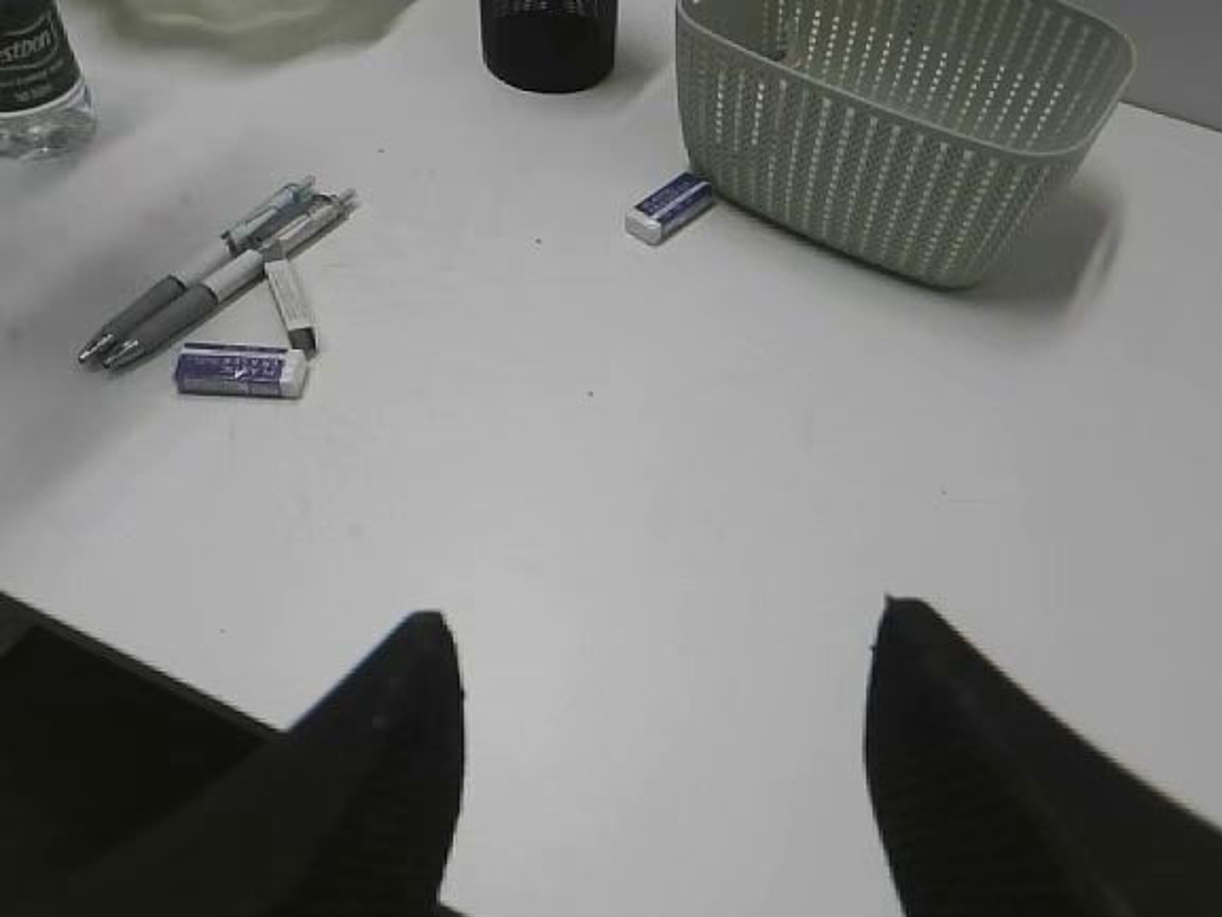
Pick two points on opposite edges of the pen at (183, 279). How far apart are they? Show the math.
Actual size ≈ 13.9 cm
Endpoints: (78, 359), (313, 183)
Size in pixels = √((313 - 78)² + (359 - 183)²) = 294 px
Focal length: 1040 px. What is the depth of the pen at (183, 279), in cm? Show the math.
Depth = focal length · actual size / size in pixels = 1040 · 13.9 / 294 = 49.2 cm
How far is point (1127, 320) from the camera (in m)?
0.51
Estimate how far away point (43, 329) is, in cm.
44.7
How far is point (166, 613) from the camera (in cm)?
37.0
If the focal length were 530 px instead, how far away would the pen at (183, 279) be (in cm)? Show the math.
Depth = focal length · actual size / size in pixels = 530 · 13.9 / 294 = 25.1 cm
